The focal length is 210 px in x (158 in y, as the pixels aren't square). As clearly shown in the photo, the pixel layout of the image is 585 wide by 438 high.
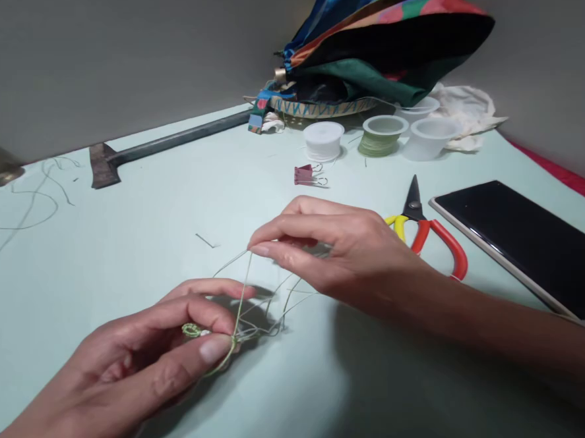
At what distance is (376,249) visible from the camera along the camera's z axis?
0.354 ft

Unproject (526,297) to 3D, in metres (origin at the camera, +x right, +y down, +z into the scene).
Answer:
(0.183, 0.083, 0.177)

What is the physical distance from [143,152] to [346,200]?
0.330 metres

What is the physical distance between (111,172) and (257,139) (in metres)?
0.236

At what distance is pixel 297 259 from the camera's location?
0.421 feet

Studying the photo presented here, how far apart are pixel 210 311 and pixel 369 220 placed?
0.111m

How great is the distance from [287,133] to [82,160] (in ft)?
1.210

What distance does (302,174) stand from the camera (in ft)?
0.796

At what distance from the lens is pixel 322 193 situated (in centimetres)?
25.3

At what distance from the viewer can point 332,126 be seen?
0.840 ft

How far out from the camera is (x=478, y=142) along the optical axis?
0.269m

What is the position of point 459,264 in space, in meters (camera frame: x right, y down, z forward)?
(0.143, 0.052, 0.191)

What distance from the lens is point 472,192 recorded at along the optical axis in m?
0.229

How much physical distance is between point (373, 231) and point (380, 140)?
21.2 cm

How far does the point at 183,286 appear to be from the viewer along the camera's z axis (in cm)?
14.2

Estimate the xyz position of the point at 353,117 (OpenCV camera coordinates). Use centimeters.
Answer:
(8.6, -19.2, 31.0)

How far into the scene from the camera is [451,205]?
0.725 ft
